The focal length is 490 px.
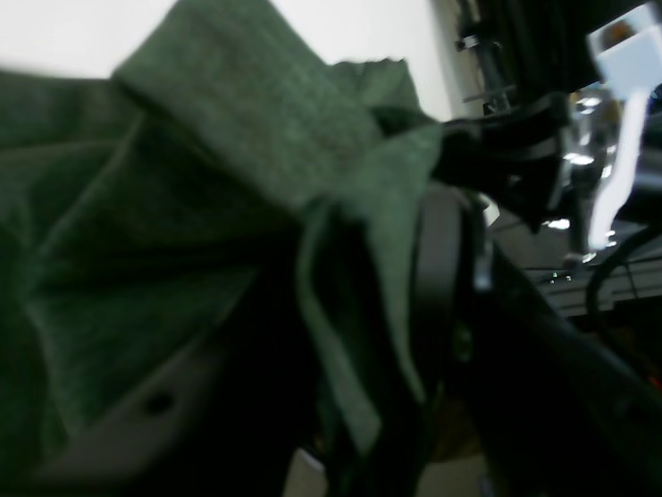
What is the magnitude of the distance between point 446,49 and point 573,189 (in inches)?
14.36

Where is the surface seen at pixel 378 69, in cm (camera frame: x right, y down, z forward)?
(4.3, -15.7, 42.4)

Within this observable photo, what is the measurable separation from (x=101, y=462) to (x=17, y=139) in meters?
0.161

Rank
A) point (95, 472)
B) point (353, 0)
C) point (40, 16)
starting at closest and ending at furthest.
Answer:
1. point (95, 472)
2. point (40, 16)
3. point (353, 0)

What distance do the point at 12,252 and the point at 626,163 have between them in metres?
0.265

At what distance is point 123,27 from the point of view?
25.2cm

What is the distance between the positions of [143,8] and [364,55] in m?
0.204

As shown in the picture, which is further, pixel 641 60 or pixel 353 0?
pixel 353 0

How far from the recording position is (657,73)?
0.225 m

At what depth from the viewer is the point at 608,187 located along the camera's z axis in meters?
0.239

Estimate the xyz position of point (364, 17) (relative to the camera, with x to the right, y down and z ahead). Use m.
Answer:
(0.030, -0.202, 0.423)

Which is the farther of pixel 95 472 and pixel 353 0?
pixel 353 0

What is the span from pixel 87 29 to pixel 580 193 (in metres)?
0.254

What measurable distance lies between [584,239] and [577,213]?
0.049 ft

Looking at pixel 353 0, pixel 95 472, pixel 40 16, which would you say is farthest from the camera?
pixel 353 0

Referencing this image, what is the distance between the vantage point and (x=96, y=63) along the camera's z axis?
0.239m

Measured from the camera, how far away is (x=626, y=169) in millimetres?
236

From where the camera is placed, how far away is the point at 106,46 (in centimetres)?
24.4

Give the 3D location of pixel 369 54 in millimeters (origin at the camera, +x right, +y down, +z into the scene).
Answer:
(35, -169, 423)

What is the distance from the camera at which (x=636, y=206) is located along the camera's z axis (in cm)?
25.9

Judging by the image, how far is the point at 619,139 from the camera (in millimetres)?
237

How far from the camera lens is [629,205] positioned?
0.853 ft
